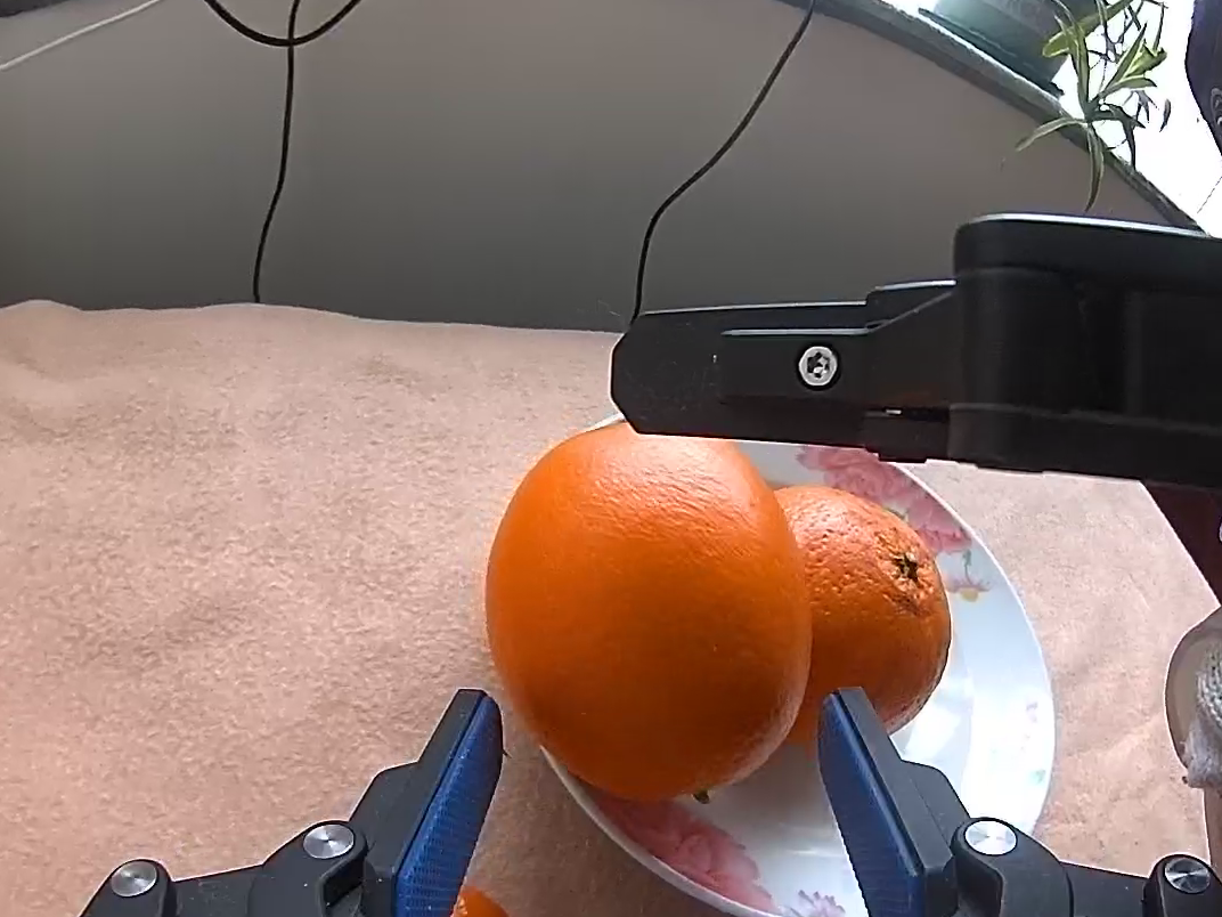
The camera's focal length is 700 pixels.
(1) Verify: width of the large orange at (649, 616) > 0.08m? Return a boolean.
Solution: False
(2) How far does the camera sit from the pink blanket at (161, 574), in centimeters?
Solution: 16.1cm.
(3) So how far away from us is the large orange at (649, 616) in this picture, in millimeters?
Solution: 117mm.
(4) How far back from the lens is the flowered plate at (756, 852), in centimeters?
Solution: 15.6cm.
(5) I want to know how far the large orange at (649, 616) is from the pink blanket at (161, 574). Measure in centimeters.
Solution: 14.6cm.
